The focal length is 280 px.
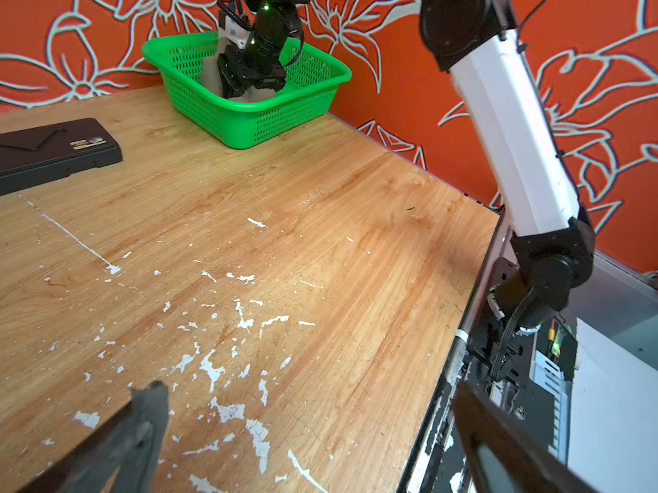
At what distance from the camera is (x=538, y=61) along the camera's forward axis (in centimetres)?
48.8

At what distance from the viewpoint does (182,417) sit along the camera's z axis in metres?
0.232

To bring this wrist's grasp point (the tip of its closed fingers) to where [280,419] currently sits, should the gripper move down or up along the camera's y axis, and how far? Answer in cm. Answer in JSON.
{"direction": "down", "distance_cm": 9.7}

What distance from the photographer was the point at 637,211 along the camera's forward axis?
514mm

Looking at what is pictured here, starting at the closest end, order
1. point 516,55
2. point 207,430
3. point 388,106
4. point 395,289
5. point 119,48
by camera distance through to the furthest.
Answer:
point 207,430
point 516,55
point 395,289
point 119,48
point 388,106

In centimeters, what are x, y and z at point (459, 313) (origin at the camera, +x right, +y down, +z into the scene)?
(17.3, 8.3, 38.1)

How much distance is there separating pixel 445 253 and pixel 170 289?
0.391 metres

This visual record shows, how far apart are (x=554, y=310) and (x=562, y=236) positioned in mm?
92

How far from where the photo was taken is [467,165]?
632 millimetres

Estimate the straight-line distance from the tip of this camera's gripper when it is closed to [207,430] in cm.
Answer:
19.2

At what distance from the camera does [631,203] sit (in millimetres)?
514

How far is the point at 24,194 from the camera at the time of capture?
31.9 centimetres

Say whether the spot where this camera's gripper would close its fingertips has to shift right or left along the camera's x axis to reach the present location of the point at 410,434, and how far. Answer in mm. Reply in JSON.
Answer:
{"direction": "right", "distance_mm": 81}

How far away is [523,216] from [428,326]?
0.519 ft

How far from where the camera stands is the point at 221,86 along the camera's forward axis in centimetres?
48.2

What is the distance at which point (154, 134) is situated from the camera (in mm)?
456

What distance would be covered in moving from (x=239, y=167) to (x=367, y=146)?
0.293m

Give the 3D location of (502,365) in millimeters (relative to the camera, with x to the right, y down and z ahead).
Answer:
(198, 127, 332)

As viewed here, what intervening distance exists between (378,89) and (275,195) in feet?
1.343

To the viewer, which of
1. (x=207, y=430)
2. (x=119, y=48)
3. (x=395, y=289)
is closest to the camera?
(x=207, y=430)

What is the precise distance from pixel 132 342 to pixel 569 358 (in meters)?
0.516

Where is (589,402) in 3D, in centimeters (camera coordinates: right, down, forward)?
(30.4, 17.1, 34.7)

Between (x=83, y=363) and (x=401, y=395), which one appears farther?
(x=401, y=395)

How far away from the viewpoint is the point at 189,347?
10.48 inches

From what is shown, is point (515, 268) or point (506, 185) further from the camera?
point (515, 268)

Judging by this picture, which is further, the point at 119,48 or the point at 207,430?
the point at 119,48

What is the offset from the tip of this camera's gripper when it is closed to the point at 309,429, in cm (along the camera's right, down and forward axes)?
(-1.3, 10.6, 15.6)
